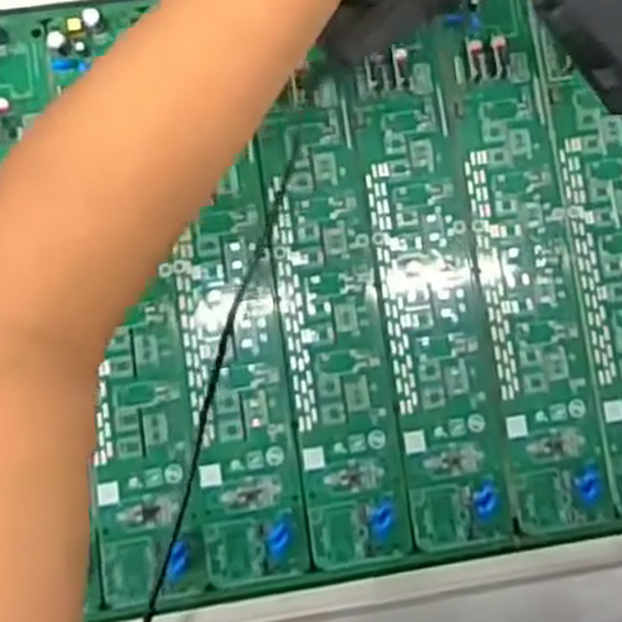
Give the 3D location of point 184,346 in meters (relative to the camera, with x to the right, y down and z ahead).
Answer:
(-0.059, 0.015, 0.451)

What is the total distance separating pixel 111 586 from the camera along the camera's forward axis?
456 mm

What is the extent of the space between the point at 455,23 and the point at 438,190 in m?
0.085

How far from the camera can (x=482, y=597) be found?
0.454 metres

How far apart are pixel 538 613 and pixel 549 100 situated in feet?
0.799

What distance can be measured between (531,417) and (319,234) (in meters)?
0.135

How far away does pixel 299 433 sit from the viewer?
1.493 feet

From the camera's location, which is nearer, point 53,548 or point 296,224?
point 53,548

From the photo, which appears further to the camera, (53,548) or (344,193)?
(344,193)

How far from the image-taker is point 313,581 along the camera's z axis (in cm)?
45.7

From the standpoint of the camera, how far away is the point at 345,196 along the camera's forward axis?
452 millimetres

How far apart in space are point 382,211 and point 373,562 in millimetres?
164

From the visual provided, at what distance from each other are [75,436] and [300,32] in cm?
15.7

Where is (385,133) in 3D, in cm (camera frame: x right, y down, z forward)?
(3.7, -8.8, 45.1)

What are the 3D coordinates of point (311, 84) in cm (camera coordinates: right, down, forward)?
(0.0, -11.2, 45.0)

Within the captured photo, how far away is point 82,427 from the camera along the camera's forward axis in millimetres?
299

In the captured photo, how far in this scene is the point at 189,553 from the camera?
17.82 inches

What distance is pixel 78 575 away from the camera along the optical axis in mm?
283

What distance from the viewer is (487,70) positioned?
44.8cm

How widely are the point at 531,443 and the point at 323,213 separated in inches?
5.86

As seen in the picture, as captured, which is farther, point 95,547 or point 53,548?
point 95,547
